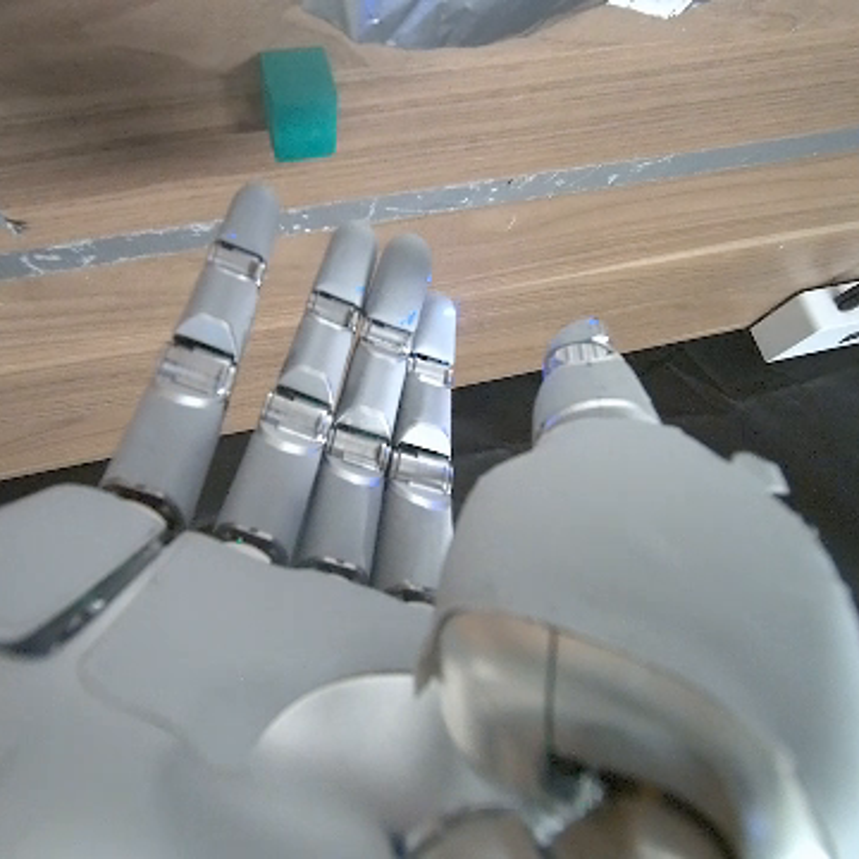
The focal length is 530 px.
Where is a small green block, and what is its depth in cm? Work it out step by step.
Pixel: (294, 103)
Edges: (266, 107), (338, 100)
Span in the image = √((338 − 266)² + (107 − 100)²) = 72 px
True span ≈ 2.7 cm
Depth = focal length × true span / span in the image = 530 × 2.7 / 72 = 19.9 cm
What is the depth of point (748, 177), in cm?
35.8
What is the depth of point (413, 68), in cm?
22.6
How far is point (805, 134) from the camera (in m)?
0.331
